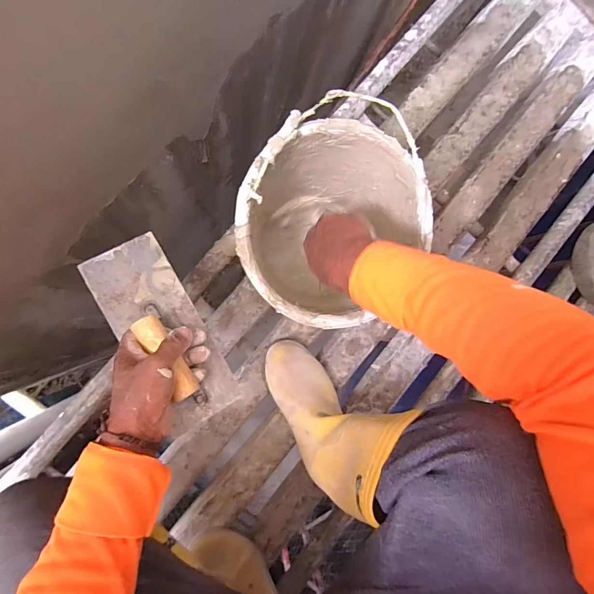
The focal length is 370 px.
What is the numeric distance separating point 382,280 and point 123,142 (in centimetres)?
51.0

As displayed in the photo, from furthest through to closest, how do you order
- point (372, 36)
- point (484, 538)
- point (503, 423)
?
point (372, 36) > point (503, 423) > point (484, 538)

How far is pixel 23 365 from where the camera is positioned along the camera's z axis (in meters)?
0.938

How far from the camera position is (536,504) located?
0.229 metres

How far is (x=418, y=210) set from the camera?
53.3 centimetres

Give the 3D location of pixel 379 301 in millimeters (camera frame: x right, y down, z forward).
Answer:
(80, 4, 361)

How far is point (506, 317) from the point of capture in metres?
0.278

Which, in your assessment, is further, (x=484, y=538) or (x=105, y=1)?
(x=105, y=1)

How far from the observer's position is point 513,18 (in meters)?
0.777

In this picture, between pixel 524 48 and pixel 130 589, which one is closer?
pixel 130 589

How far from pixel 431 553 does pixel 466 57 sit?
0.871 metres

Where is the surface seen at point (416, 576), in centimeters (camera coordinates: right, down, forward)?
(9.0, 21.0, 28.0)

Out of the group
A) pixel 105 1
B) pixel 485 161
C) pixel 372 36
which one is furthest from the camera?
pixel 372 36

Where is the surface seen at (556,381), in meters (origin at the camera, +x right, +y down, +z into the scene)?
(0.171, 0.056, 0.245)

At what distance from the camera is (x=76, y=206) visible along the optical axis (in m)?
0.623

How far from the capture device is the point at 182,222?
1.152 meters

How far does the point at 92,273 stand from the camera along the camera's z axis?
469 mm

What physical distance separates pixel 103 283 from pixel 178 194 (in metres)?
0.530

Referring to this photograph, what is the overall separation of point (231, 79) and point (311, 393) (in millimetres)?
605

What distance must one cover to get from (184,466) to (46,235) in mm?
452

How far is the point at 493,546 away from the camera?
9.27 inches

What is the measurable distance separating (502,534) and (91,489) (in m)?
0.312

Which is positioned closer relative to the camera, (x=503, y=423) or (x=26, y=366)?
(x=503, y=423)
